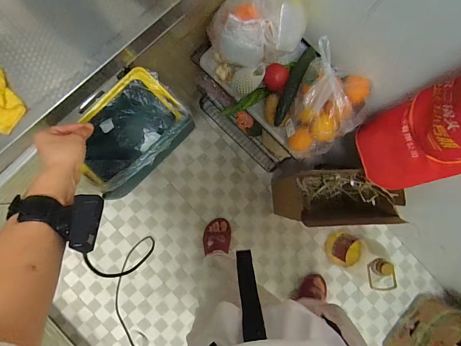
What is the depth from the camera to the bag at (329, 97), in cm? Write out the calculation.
Opposite edges: (329, 43), (289, 149)
Real span across the view ≈ 27.6 cm
Span in pixels = sqrt((329 - 289)^2 + (149 - 43)^2) = 113 px
Focal length ≈ 300 px
Depth = focal length * real span / span in pixels = 300 * 27.6 / 113 = 73.3 cm
